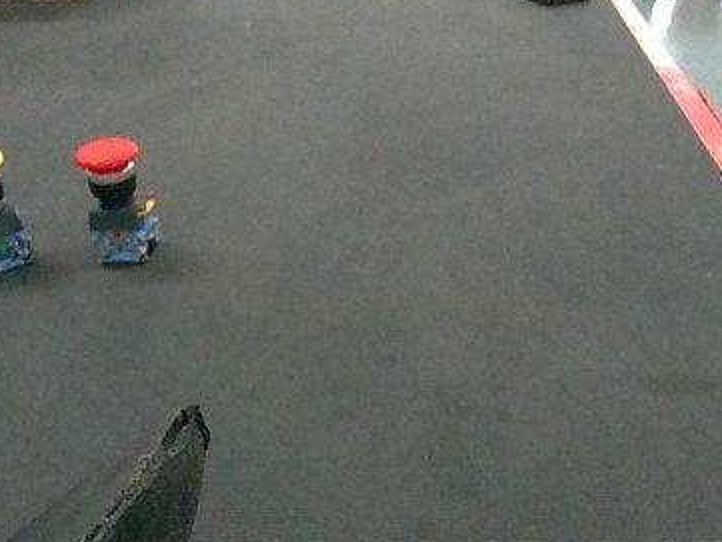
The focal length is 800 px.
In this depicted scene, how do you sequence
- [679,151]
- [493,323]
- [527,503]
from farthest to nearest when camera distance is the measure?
[679,151]
[493,323]
[527,503]

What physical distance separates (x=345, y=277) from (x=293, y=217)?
0.09m

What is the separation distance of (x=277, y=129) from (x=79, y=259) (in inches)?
10.01

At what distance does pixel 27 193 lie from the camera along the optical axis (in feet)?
2.14

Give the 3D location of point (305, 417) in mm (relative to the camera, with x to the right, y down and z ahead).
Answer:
(-28, 75, 420)

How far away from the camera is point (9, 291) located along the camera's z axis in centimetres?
53.5

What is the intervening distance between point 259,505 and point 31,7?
99.6 centimetres

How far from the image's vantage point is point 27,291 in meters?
0.53

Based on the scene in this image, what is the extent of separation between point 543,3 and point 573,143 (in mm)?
469

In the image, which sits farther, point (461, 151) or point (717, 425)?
point (461, 151)

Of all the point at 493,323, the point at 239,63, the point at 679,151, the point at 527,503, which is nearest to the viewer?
the point at 527,503

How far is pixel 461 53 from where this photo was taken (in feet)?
3.05

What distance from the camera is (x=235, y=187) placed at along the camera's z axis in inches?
25.75

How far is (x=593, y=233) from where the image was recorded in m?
0.57

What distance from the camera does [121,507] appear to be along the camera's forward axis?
0.08 meters

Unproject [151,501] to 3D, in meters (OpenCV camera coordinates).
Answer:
(-0.021, 0.024, 0.086)

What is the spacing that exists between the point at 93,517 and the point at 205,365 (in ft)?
1.26

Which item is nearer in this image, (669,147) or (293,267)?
(293,267)

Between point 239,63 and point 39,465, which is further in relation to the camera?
point 239,63

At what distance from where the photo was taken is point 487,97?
80.9cm

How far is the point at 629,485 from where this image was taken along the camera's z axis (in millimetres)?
367

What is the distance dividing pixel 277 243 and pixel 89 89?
40.9 cm

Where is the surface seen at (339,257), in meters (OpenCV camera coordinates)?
(-0.014, -0.010, 0.553)
